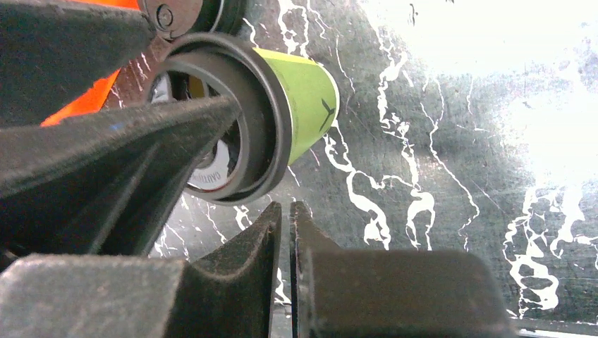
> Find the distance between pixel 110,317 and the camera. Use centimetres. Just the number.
3.0
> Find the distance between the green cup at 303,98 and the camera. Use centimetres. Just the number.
16.4
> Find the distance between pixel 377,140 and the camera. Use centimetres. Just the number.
23.1
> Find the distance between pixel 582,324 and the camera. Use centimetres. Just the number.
20.7
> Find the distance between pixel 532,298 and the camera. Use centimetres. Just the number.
21.7
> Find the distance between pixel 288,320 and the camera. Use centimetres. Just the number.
34.8
